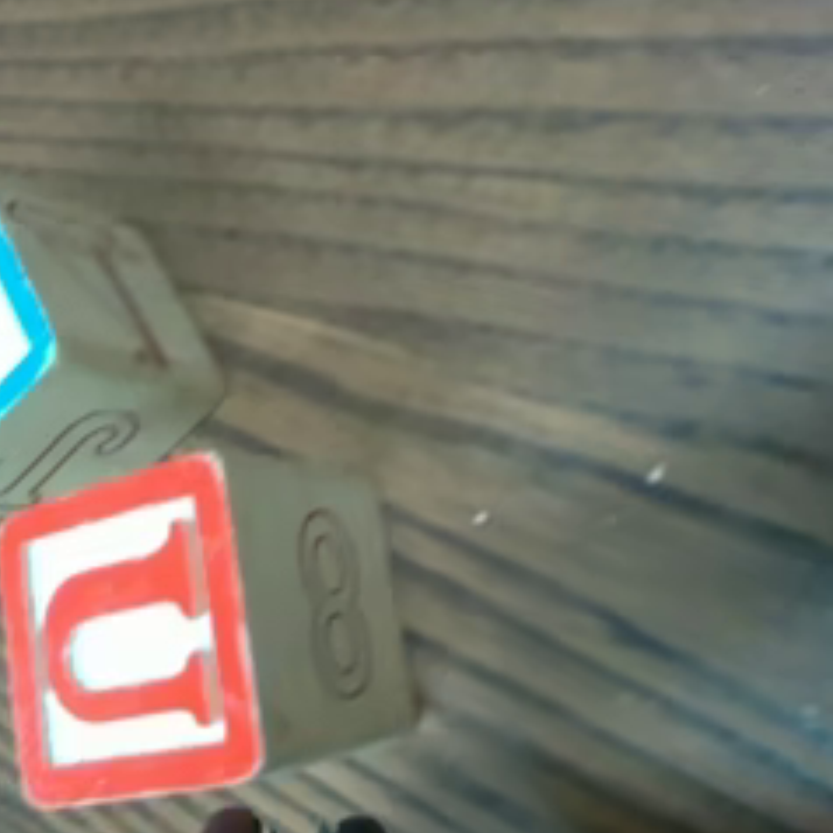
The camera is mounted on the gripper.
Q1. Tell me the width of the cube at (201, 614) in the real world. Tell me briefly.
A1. The span of the cube at (201, 614) from edge to edge is 0.041 m.

